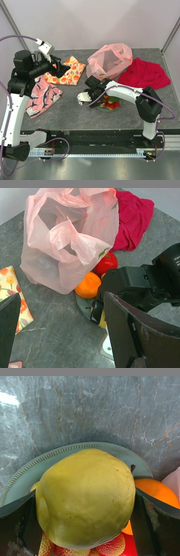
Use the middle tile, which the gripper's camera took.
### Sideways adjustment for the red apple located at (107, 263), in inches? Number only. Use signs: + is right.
5.2

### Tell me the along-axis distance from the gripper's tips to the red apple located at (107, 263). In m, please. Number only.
0.283

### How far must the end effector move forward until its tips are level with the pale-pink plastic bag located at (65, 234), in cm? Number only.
20.5

